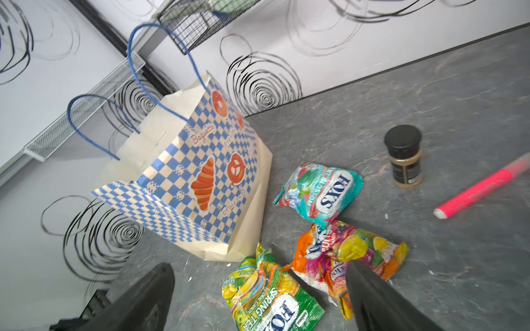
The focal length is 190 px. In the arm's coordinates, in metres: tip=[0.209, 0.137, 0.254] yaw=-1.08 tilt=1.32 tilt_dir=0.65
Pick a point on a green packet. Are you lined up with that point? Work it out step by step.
Green packet: at (269, 302)
Where the gripper would land, going straight down: (356, 329)
Gap right in the picture ≈ -0.112 m
Gap up in the picture ≈ 0.034 m
Picture right, in the arm's axes = (cos(yaw), sin(yaw)) = (cos(-1.08), sin(-1.08)) = (0.471, -0.882)
Picture up, in the arm's axes = (-sin(yaw), cos(yaw)) = (0.882, 0.471)
Move = gap right * picture right + gap up * picture up = -0.112 * (0.471, -0.882) + 0.034 * (0.882, 0.471) = (-0.023, 0.115) m
Goal = tip + move = (0.209, 0.137) + (-0.023, 0.115) = (0.186, 0.252) m
Length of the move = sqrt((-0.023)^2 + 0.115^2) = 0.117 m
Lined up (within 0.02 m)? 0.117 >= 0.02, so no
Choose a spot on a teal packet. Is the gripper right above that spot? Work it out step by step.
Teal packet: at (321, 189)
Where the gripper would land, going straight down: (356, 329)
Gap right in the picture ≈ 0.014 m (measured parallel to the ground, though from here the point appears left of the landing spot)
Gap up in the picture ≈ 0.181 m
Picture right, in the arm's axes = (cos(yaw), sin(yaw)) = (cos(-1.08), sin(-1.08)) = (0.471, -0.882)
Picture up, in the arm's axes = (-sin(yaw), cos(yaw)) = (0.882, 0.471)
Move = gap right * picture right + gap up * picture up = 0.014 * (0.471, -0.882) + 0.181 * (0.882, 0.471) = (0.166, 0.073) m
Goal = tip + move = (0.209, 0.137) + (0.166, 0.073) = (0.375, 0.210) m
Length of the move = sqrt(0.166^2 + 0.073^2) = 0.181 m
Lined up (within 0.02 m)? 0.181 >= 0.02, so no
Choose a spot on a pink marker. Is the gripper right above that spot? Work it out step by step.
Pink marker: at (446, 211)
Where the gripper would land, going straight down: (356, 329)
Gap right in the picture ≈ 0.159 m
Gap up in the picture ≈ 0.104 m
Picture right, in the arm's axes = (cos(yaw), sin(yaw)) = (cos(-1.08), sin(-1.08)) = (0.471, -0.882)
Picture up, in the arm's axes = (-sin(yaw), cos(yaw)) = (0.882, 0.471)
Move = gap right * picture right + gap up * picture up = 0.159 * (0.471, -0.882) + 0.104 * (0.882, 0.471) = (0.167, -0.091) m
Goal = tip + move = (0.209, 0.137) + (0.167, -0.091) = (0.376, 0.046) m
Length of the move = sqrt(0.167^2 + (-0.091)^2) = 0.190 m
Lined up (within 0.02 m)? 0.190 >= 0.02, so no
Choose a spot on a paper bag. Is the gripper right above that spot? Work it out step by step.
Paper bag: at (186, 181)
Where the gripper would land, going straight down: (356, 329)
Gap right in the picture ≈ -0.125 m
Gap up in the picture ≈ 0.130 m
Picture right, in the arm's axes = (cos(yaw), sin(yaw)) = (cos(-1.08), sin(-1.08)) = (0.471, -0.882)
Picture up, in the arm's axes = (-sin(yaw), cos(yaw)) = (0.882, 0.471)
Move = gap right * picture right + gap up * picture up = -0.125 * (0.471, -0.882) + 0.130 * (0.882, 0.471) = (0.056, 0.171) m
Goal = tip + move = (0.209, 0.137) + (0.056, 0.171) = (0.265, 0.308) m
Length of the move = sqrt(0.056^2 + 0.171^2) = 0.180 m
Lined up (within 0.02 m)? 0.180 >= 0.02, so no
